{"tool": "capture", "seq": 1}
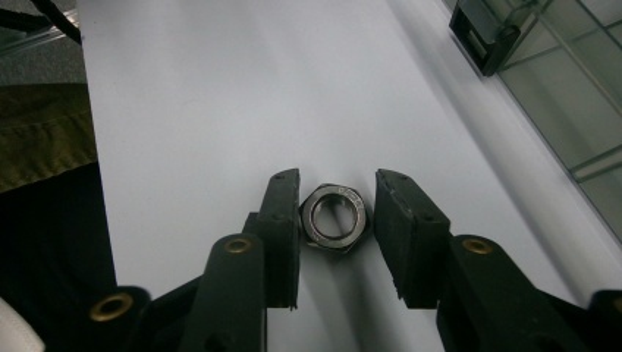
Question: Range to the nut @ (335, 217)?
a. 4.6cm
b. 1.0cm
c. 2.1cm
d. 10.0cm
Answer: d

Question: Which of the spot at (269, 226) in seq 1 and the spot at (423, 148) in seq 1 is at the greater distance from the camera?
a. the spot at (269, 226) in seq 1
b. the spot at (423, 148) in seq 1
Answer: b

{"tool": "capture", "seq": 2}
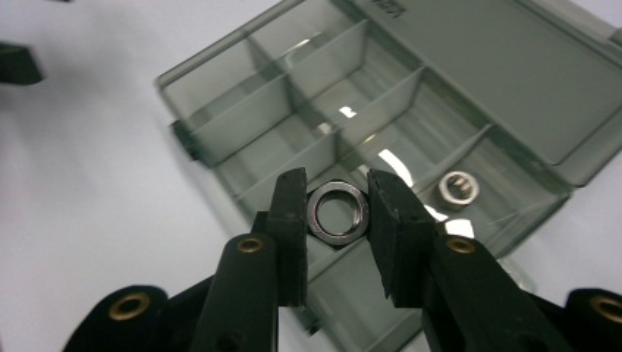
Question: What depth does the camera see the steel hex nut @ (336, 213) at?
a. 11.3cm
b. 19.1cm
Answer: b

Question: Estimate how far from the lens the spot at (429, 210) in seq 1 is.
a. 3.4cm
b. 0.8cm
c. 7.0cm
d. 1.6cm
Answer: c

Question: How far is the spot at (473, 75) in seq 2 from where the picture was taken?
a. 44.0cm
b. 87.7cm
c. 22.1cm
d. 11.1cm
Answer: c

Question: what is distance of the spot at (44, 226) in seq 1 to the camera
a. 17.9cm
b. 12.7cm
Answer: a

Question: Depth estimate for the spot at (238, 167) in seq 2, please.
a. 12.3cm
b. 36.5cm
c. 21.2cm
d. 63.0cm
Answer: c

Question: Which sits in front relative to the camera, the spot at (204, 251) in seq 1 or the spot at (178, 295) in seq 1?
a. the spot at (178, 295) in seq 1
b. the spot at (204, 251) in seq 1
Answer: a

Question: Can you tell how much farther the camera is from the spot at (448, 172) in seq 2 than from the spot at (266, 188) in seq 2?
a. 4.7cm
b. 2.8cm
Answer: b

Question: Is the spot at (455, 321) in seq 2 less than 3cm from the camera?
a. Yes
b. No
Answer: b

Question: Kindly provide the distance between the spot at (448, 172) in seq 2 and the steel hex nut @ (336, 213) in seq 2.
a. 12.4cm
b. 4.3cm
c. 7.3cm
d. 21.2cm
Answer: c

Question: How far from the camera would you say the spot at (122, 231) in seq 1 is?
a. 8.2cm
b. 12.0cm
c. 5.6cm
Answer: b

